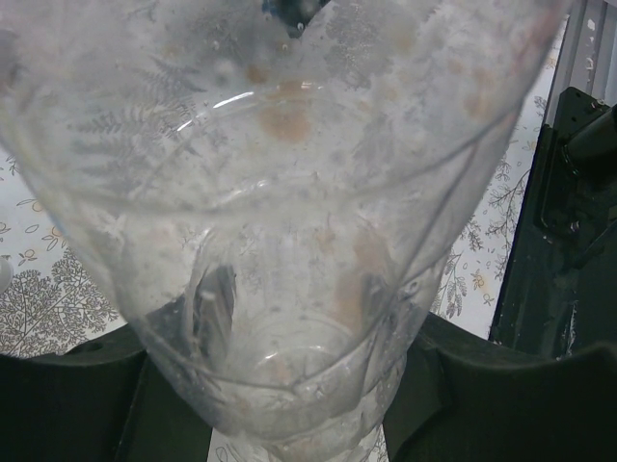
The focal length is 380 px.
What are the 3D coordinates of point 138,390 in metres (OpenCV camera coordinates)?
(-0.028, 0.027, 0.064)

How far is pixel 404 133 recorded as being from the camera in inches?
13.54

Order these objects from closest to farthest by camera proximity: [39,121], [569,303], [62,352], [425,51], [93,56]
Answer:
[62,352] → [39,121] → [93,56] → [569,303] → [425,51]

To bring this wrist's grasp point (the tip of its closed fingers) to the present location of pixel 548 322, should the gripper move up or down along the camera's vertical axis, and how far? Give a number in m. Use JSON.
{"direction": "down", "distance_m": 0.058}

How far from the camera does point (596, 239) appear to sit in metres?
0.359

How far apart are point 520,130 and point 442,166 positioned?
0.419ft

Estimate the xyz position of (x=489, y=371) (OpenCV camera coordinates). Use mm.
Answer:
(24, 17, 47)

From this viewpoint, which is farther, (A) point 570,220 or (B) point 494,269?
(A) point 570,220

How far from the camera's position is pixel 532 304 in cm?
32.5

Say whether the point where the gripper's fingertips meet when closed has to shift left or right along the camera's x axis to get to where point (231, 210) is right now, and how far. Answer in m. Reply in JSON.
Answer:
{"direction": "left", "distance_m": 0.051}

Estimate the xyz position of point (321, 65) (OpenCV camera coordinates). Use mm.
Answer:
(20, -164, 366)

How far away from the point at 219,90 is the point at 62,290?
0.662 feet

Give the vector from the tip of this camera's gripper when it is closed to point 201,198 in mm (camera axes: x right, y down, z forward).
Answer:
(-73, -45, 135)

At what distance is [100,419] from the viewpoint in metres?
0.057

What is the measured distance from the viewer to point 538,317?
0.321 m

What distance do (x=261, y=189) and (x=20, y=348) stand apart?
0.625 ft

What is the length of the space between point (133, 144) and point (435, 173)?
25.2cm

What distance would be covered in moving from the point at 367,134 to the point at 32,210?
0.885ft

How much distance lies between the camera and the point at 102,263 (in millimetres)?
255

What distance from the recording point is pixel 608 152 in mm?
351

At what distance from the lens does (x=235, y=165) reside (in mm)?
301

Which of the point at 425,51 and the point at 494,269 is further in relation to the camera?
the point at 425,51

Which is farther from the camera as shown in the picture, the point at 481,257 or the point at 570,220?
the point at 570,220

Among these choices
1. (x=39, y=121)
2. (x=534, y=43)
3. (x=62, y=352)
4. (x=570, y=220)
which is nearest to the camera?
(x=62, y=352)

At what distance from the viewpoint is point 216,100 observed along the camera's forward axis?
0.324m

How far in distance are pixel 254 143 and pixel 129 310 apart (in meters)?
0.160

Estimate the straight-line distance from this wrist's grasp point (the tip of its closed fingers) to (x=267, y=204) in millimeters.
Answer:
150
